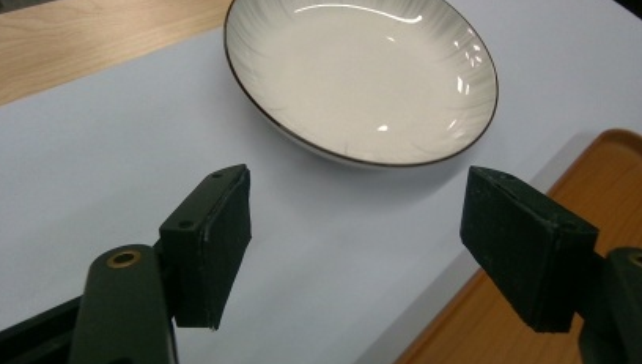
Identify the one closer to the camera: point <505, 131> or point <527, 73>.
Answer:
point <505, 131>
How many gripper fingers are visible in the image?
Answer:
Two gripper fingers.
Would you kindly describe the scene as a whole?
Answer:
A shallow, glossy off-white bowl with a dark rim and faint grey streaks rests on a pale surface. Two dark gripper fingers extend into view from the lower left and lower right. A light wooden surface appears at the upper left, and a brown object with a wood-like finish and a rounded corner lies at the right.
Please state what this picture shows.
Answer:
The picture shows a pale, dark-rimmed bowl on a light surface, with the dark fingers of a gripper in front of it and part of a brown wooden-looking object at the right.
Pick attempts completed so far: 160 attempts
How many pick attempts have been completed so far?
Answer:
A total of 160 pick attempts have been completed so far.
Depth check: is the bowl at <359, 71> in front of point <118, 183> from the camera's point of view? Answer yes or no.
Answer:
No
